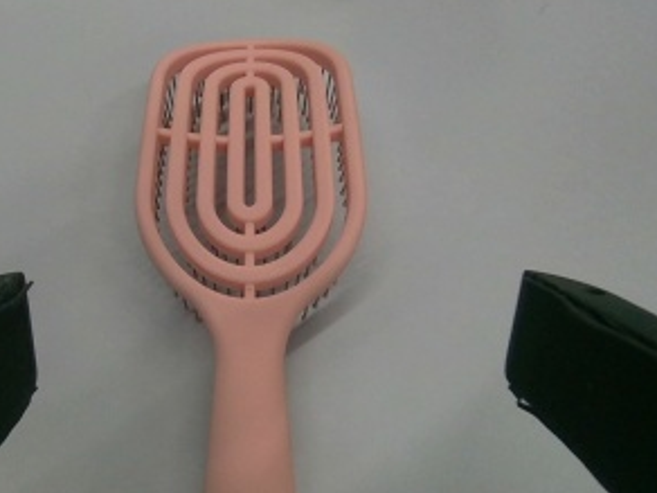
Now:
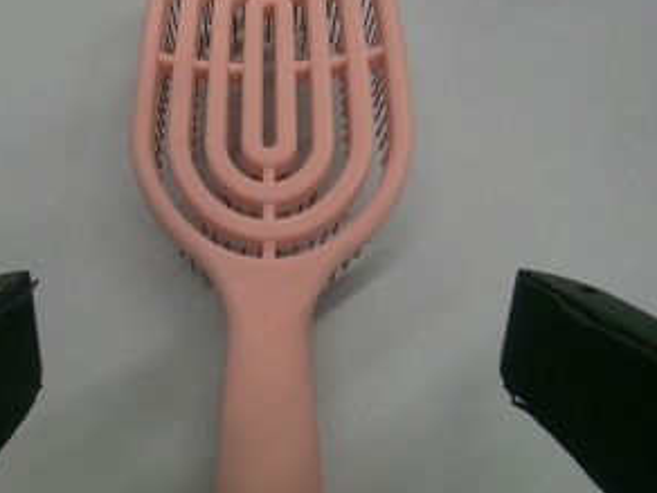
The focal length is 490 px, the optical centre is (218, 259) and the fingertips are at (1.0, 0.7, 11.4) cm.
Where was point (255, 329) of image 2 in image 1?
[238, 357]
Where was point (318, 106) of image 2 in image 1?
[290, 172]
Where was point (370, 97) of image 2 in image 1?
[333, 164]
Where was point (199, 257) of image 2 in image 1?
[190, 298]
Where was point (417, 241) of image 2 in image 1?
[379, 284]
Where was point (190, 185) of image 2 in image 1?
[183, 237]
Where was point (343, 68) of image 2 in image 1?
[310, 141]
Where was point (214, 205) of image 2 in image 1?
[204, 254]
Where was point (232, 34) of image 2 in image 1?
[219, 109]
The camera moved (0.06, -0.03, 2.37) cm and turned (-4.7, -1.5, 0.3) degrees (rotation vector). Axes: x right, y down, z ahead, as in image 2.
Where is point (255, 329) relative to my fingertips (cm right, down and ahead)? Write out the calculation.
In image 1: (238, 357)
Lens distortion: small
With the camera's turn undone = (238, 357) rotated by (4.7, 1.5, -0.3) degrees = (251, 316)
Parallax in y = 316 - 329 = -13 px
Pixels from centre = 316 - 259 = 57 px
Depth = (focal length * move down - pixels from centre * move ahead) / parallax = (490 * (-0.03) - 57 * 2.37) / (-13) = (-14.7 - 135.09) / (-13) = -149.79 / (-13) = 11.5 cm
Right of the camera = (x - centre x) * depth / focal length = (255 - 218) * 11.5 / 490 = 0.9 cm
Down from the camera = (y - centre y) * depth / focal length = (329 - 259) * 11.5 / 490 = 1.6 cm
Offset = (right, down, depth) - fingertips = (0.9, 1.6, 11.5) - (1.0, 0.7, 11.4) = (-0.1, 0.9, 0.1) cm
Is that point where the fingertips would close? yes
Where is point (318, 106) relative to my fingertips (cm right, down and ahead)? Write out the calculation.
In image 1: (290, 172)
Lens distortion: small
With the camera's turn undone = (290, 172) rotated by (4.7, 1.5, -0.3) degrees = (304, 129)
Parallax in y = 129 - 106 = 23 px
Pixels from centre = 129 - 259 = -130 px
Depth = (focal length * move down - pixels from centre * move ahead) / parallax = (490 * (-0.03) - (-130) * 2.37) / 23 = (-14.7 - (-308.1)) / 23 = 293.4 / 23 = 12.8 cm
Right of the camera = (x - centre x) * depth / focal length = (318 - 218) * 12.8 / 490 = 2.6 cm
Down from the camera = (y - centre y) * depth / focal length = (106 - 259) * 12.8 / 490 = -4.0 cm
Offset = (right, down, depth) - fingertips = (2.6, -4.0, 12.8) - (1.0, 0.7, 11.4) = (1.6, -4.7, 1.4) cm
Is that point where the fingertips would close? no
